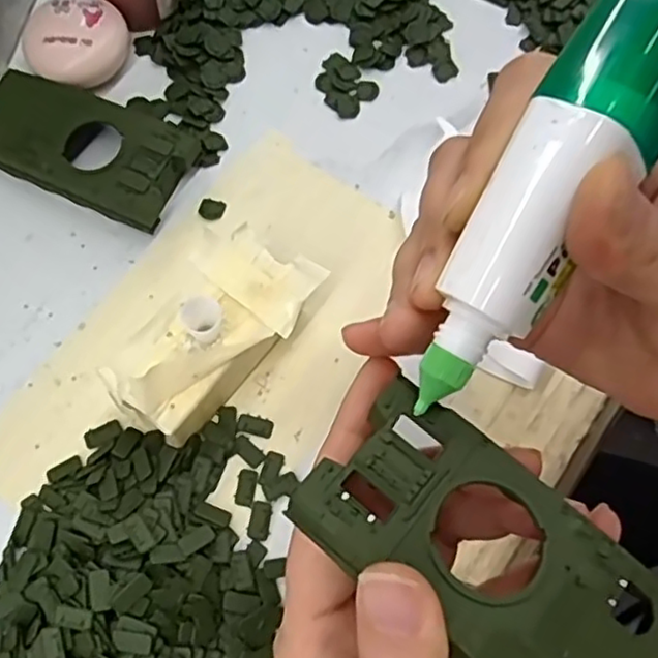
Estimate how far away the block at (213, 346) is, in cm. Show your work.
Edge pixels: (260, 243), (139, 428)
Physical span ≈ 8.5 cm
Span in the image = √((260 - 139)² + (428 - 243)²) = 221 px
Focal length ≈ 690 px
Distance from the camera = focal length · physical span / span in the image = 690 · 8.5 / 221 = 26.5 cm
